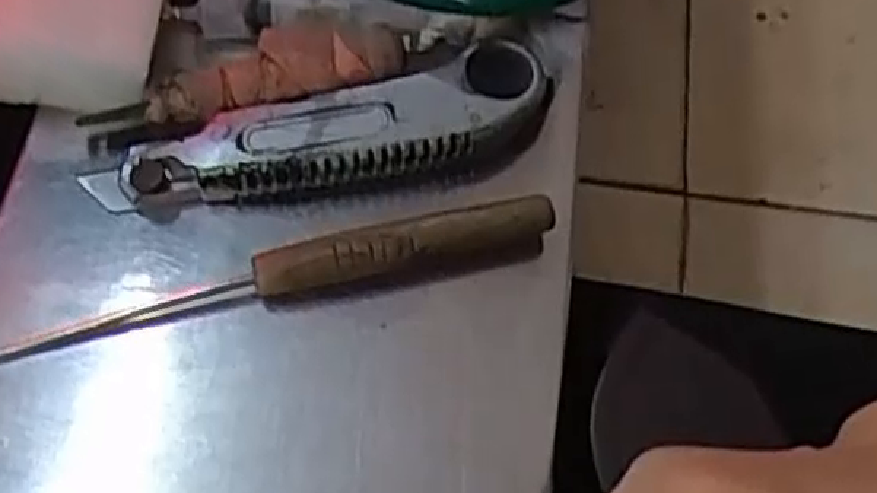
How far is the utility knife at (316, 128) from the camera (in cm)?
36.8
